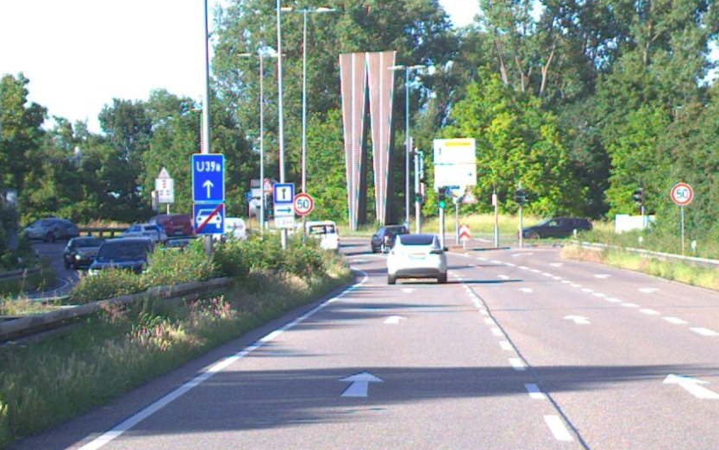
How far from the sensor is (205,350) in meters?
35.1

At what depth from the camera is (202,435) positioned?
2218 cm

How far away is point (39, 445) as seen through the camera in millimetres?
21264

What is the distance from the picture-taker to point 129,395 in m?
26.5

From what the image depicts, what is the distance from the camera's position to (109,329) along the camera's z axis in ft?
104

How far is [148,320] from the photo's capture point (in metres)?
34.2

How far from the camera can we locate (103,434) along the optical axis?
22.2 metres

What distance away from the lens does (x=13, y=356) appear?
80.1ft
